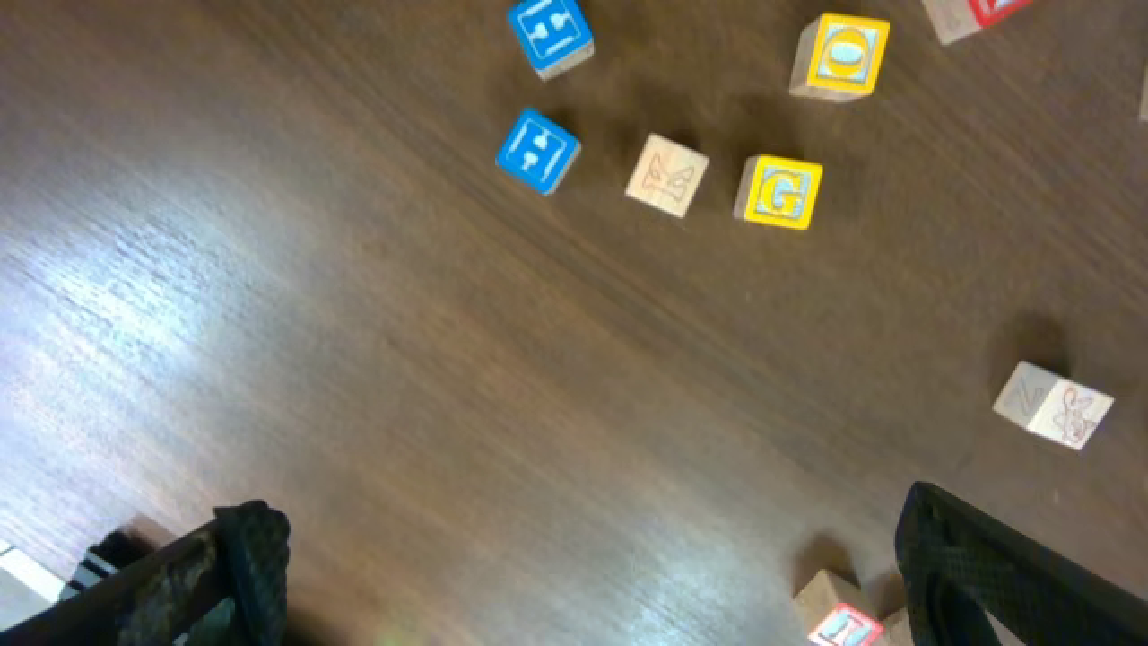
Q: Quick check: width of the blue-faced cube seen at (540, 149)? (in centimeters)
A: 3.2 cm
